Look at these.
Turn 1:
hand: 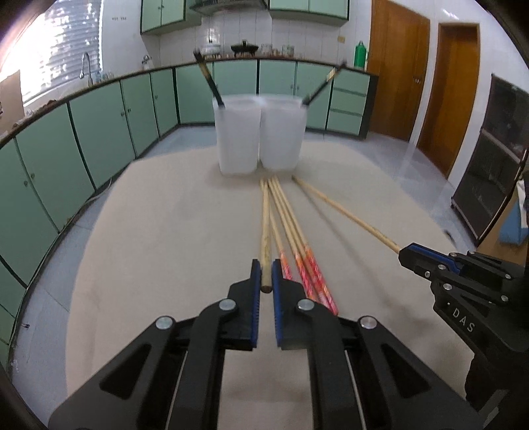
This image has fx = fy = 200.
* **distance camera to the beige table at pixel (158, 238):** 232 mm
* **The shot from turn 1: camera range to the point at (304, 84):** 1653 mm
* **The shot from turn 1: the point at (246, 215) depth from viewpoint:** 268 mm
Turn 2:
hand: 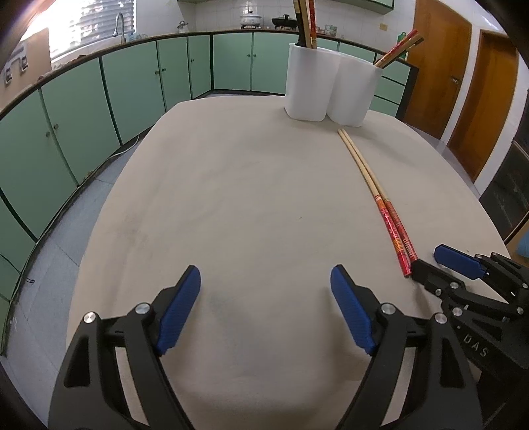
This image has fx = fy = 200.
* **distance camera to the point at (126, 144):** 1128 mm
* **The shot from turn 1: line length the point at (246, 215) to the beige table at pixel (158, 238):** 119 mm
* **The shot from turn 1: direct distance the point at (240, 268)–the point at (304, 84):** 2016 mm
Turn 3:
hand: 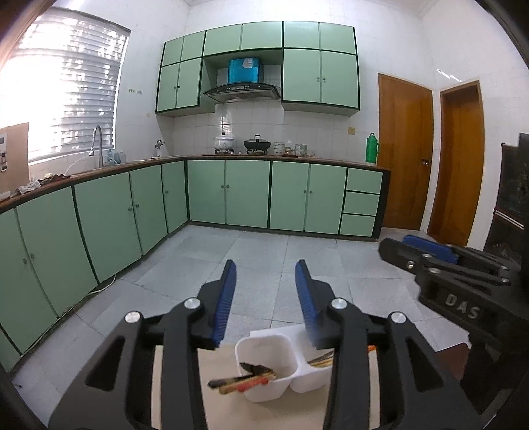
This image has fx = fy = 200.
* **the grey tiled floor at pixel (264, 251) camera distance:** 1760 mm
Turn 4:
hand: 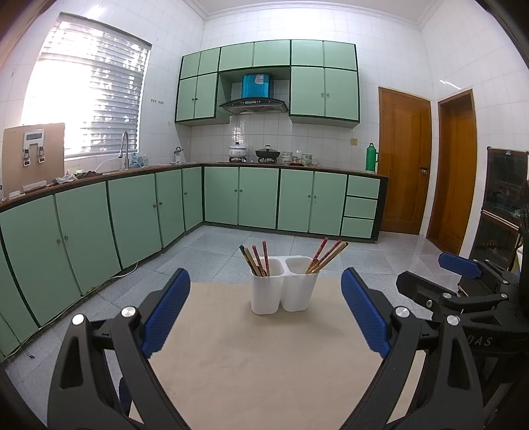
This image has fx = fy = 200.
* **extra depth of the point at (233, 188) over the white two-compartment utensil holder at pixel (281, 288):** 1905 mm
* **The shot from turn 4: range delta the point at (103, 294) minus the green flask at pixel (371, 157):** -1046 mm
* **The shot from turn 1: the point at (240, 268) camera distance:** 209 mm
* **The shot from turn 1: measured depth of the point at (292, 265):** 212 mm
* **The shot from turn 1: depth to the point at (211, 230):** 245 mm
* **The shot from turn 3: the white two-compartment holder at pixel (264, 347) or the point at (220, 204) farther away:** the point at (220, 204)
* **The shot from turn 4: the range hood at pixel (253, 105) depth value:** 2111 mm
